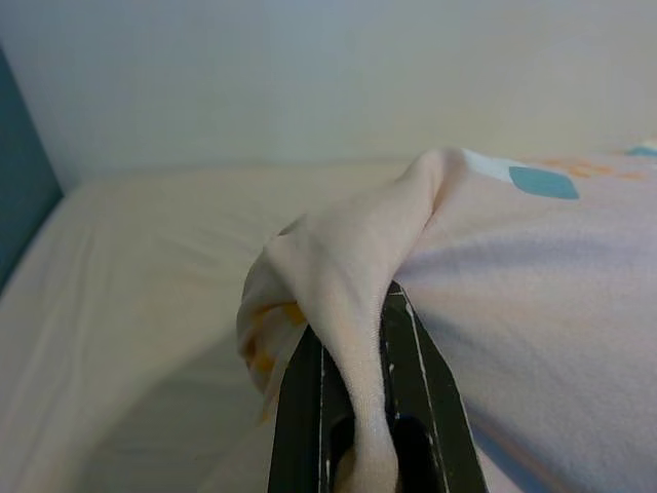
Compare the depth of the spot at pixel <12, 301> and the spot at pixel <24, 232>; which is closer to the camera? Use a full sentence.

Looking at the spot at pixel <12, 301> and the spot at pixel <24, 232>, what sits nearer the lens is the spot at pixel <12, 301>.

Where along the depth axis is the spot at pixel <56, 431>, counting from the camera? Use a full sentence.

Along the camera's viewing axis, the spot at pixel <56, 431> is 40.9 centimeters out.

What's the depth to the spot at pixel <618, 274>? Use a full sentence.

The camera depth at the spot at pixel <618, 274> is 11.3 centimeters.

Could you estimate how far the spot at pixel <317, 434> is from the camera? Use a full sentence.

The camera is separated from the spot at pixel <317, 434> by 6.3 centimeters.

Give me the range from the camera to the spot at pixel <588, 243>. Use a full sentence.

The distance between the camera and the spot at pixel <588, 243> comes out to 11.8 centimeters.

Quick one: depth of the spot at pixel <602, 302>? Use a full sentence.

Along the camera's viewing axis, the spot at pixel <602, 302> is 10.6 centimeters out.

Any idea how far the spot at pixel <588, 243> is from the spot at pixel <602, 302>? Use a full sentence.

The direct distance between the spot at pixel <588, 243> and the spot at pixel <602, 302> works out to 2.0 centimeters.

